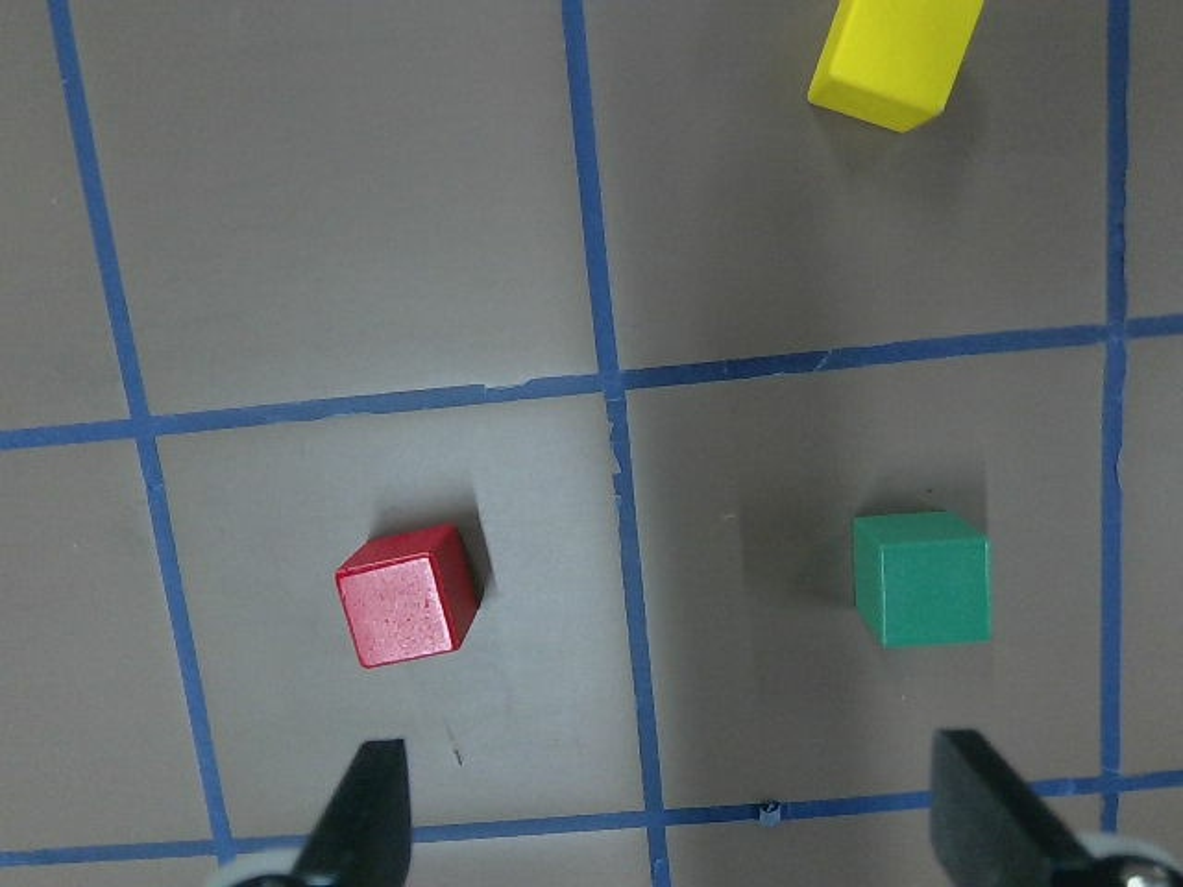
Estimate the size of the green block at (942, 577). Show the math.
Real span ≈ 6.0 cm
Endpoints: (857, 582), (990, 575)
Span in the image = sqrt((990 - 857)^2 + (582 - 575)^2) = 133 px
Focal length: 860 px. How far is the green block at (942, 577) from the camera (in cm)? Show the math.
Depth = focal length * real span / span in the image = 860 * 6.0 / 133 = 38.8 cm
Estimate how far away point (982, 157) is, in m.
0.397
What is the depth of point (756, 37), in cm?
39.2
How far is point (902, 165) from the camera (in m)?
0.399
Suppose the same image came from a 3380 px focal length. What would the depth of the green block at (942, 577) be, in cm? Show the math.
Depth = focal length * real span / span in the image = 3380 * 6.0 / 133 = 152.5 cm
